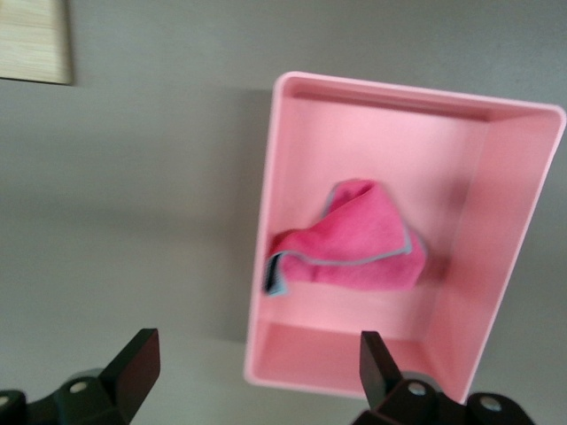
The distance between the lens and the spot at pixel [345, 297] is 45.4 centimeters.
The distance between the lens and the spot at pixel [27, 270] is 46.2 centimeters.
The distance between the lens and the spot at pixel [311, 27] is 35.7 centimeters.
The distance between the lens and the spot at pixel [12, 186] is 42.6 centimeters.
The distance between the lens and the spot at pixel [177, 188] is 41.7 centimeters.
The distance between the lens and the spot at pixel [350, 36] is 35.8 centimeters.
